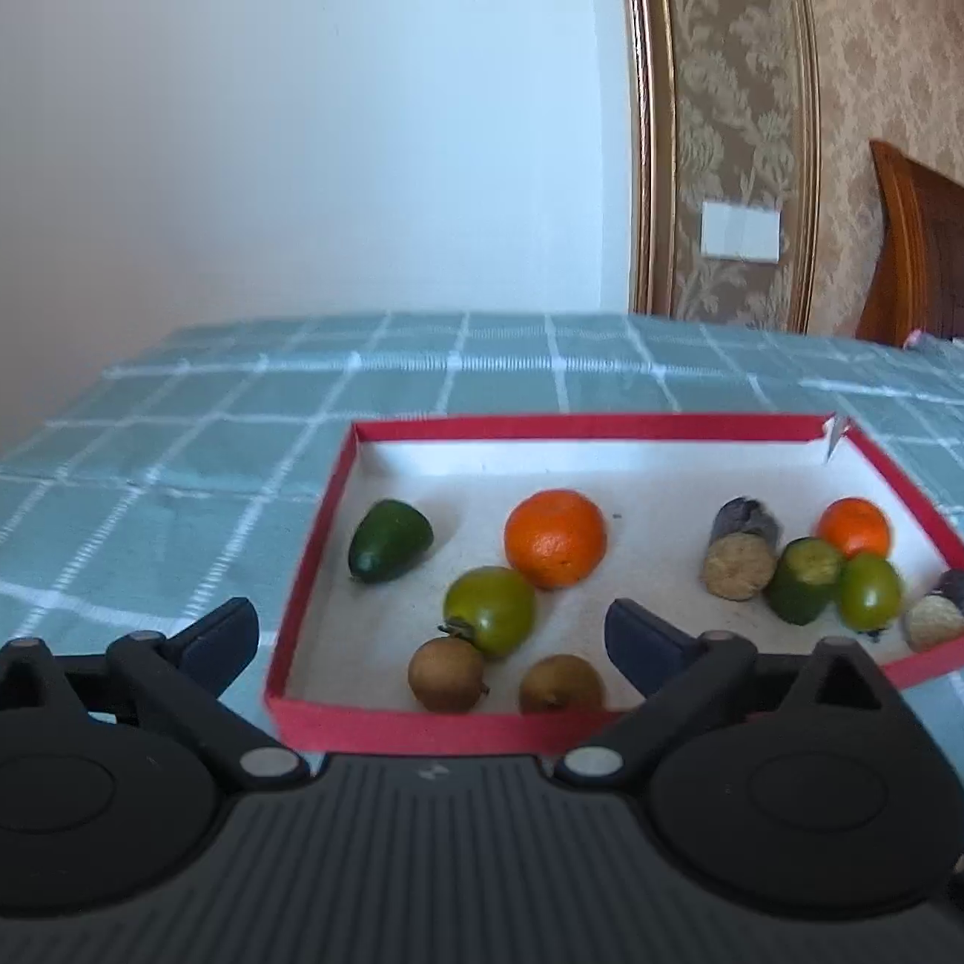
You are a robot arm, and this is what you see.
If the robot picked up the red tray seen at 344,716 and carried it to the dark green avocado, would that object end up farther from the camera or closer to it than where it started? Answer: farther
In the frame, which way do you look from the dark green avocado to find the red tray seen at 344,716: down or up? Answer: down
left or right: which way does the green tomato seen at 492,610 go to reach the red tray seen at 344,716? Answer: left
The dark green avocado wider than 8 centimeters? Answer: Nope
